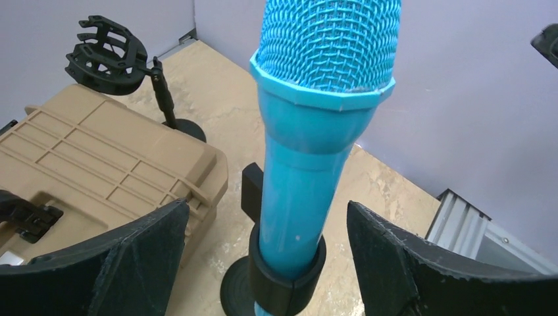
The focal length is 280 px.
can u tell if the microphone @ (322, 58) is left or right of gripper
Right.

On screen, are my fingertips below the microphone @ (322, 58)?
Yes.

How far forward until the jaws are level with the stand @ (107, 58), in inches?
9.8 in.

